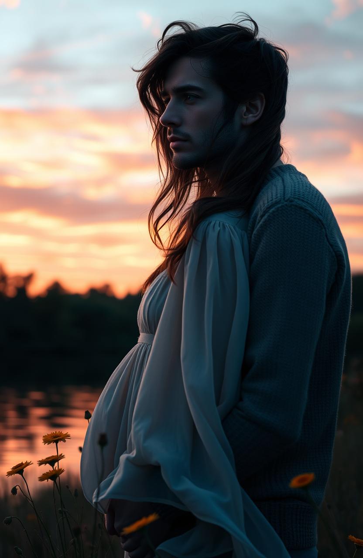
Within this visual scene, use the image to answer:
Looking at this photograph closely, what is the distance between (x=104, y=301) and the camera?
6538cm

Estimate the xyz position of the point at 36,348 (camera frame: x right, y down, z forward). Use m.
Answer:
(-13.45, 6.51, 56.00)

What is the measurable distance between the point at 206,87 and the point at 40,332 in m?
58.6

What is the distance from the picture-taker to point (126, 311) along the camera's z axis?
198 feet

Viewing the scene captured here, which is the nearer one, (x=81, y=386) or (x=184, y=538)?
(x=184, y=538)

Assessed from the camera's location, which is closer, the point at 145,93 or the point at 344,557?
the point at 344,557

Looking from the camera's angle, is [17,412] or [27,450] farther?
[17,412]

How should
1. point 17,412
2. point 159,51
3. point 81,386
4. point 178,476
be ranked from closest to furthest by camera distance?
1. point 178,476
2. point 159,51
3. point 17,412
4. point 81,386

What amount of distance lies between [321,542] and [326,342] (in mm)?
2145

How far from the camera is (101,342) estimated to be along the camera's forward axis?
57781 mm

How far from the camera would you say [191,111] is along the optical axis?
1553 millimetres

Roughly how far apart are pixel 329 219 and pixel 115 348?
5303 cm

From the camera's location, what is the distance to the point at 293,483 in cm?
111

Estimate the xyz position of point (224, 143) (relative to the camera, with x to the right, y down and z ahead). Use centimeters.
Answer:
(11, -35, 155)

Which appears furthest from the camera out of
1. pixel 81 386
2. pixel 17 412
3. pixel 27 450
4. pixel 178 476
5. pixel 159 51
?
pixel 81 386

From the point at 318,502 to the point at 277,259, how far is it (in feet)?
2.01

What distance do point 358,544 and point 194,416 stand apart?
0.72 metres

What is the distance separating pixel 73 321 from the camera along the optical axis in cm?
6172

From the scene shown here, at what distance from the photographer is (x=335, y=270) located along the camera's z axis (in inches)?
53.1

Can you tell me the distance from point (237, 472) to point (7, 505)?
3.64 metres

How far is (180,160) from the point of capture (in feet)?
5.19

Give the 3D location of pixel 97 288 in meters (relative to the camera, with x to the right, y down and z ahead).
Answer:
(-10.67, 1.24, 76.06)

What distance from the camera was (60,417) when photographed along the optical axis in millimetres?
18125
